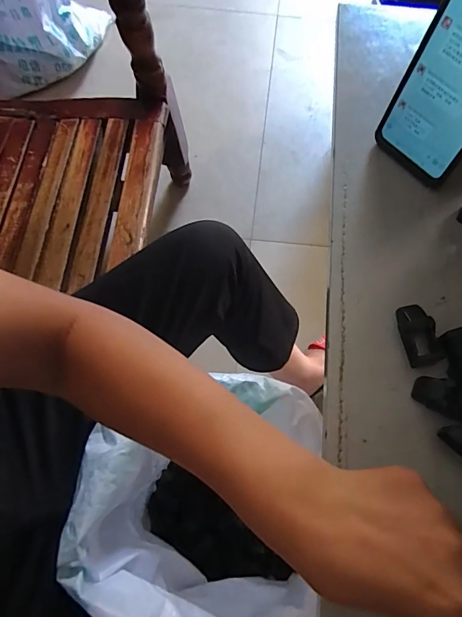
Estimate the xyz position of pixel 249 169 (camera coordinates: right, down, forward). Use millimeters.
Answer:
(60, -369, 1060)

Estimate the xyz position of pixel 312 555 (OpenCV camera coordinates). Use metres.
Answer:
(0.042, 0.122, 0.195)

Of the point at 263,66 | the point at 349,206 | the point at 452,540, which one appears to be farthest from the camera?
the point at 263,66

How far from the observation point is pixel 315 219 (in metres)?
0.987

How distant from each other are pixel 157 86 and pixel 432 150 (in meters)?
0.580

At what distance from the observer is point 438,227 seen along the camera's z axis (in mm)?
336

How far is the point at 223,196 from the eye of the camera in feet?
3.385

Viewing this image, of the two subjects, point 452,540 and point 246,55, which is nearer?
point 452,540

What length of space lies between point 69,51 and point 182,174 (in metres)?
0.480

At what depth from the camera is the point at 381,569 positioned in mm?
188

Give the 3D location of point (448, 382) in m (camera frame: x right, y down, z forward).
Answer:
(0.161, 0.053, 0.274)

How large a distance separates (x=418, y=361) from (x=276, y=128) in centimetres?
98.4

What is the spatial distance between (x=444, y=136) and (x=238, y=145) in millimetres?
837

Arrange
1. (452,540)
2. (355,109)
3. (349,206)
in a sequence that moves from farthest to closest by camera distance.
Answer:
(355,109), (349,206), (452,540)

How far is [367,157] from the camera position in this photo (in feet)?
1.205

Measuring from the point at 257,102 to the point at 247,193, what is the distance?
30.7 centimetres

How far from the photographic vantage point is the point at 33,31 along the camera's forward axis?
42.65 inches

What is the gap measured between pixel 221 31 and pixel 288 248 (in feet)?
2.536

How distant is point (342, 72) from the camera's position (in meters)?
0.407

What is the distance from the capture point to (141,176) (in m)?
0.706

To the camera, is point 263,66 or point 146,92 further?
point 263,66

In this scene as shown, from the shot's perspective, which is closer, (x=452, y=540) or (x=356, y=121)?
(x=452, y=540)

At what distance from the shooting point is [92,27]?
1.208m
